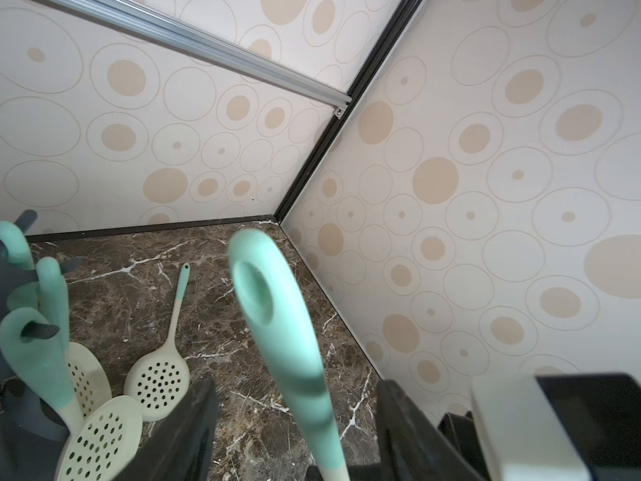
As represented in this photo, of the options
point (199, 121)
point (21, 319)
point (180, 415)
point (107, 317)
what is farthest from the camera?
point (199, 121)

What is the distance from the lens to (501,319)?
0.642 metres

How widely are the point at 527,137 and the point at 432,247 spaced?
0.280 m

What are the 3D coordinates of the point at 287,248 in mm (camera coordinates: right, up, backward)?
(-116, -25, -901)

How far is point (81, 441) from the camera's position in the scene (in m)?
0.256

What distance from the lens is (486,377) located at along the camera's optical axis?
104 mm

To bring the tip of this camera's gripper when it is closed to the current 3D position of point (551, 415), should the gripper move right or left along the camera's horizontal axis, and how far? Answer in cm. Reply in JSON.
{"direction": "right", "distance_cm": 7.9}

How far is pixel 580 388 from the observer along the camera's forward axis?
0.306 feet

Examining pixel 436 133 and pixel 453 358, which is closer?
pixel 436 133

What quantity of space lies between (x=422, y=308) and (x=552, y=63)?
541mm

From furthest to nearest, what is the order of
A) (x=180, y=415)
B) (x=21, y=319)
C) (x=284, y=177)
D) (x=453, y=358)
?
(x=284, y=177), (x=453, y=358), (x=21, y=319), (x=180, y=415)

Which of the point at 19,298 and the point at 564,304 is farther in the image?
the point at 564,304

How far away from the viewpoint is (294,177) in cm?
92.1

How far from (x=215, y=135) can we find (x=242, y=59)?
181 millimetres

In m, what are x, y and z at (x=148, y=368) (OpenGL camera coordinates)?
(-0.294, -0.204, -0.432)

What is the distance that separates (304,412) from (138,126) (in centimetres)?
59.6

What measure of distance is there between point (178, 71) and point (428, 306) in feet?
2.472

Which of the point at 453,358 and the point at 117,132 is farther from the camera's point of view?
the point at 453,358

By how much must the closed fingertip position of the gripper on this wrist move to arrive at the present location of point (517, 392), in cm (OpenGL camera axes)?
(7.4, 0.3, -0.2)

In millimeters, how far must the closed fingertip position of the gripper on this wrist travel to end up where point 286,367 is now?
27

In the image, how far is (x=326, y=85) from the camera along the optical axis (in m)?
0.684

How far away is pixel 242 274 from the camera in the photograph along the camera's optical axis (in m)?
0.065

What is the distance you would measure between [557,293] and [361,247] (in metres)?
0.436

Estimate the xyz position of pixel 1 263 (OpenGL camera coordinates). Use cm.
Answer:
(-15.7, -1.1, -11.8)

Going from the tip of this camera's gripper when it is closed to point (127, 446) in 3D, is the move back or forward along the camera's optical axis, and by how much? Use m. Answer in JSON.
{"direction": "forward", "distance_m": 0.213}

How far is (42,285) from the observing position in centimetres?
12.3

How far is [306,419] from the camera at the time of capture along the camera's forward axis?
0.288ft
